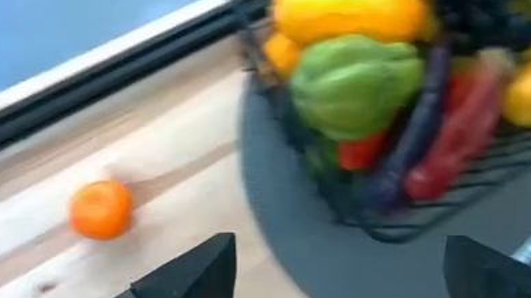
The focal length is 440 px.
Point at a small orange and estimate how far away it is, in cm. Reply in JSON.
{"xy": [100, 208], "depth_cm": 31.0}
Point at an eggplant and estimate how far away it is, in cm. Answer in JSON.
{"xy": [411, 132], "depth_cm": 29.7}
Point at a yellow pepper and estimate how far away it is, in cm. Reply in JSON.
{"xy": [339, 6], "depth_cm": 30.3}
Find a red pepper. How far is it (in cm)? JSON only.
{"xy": [458, 128], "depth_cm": 28.4}
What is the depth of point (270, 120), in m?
0.378
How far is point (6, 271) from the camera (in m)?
0.316
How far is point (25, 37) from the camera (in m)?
1.243
